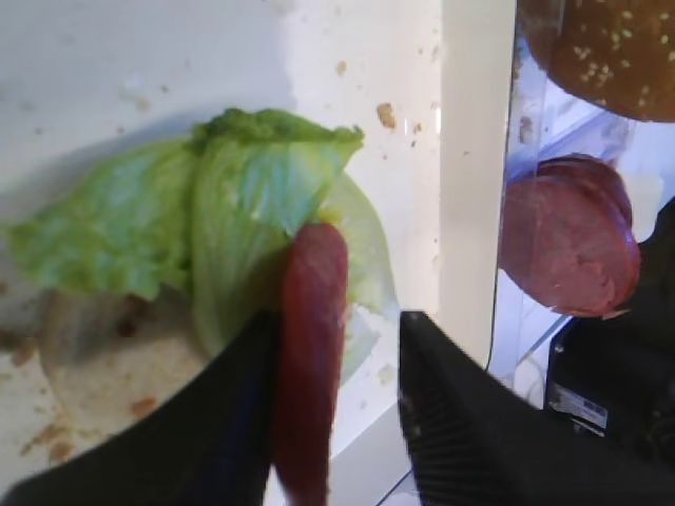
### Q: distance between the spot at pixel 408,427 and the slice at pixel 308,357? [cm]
2.7 centimetres

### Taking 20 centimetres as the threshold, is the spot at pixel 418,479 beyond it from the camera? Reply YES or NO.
NO

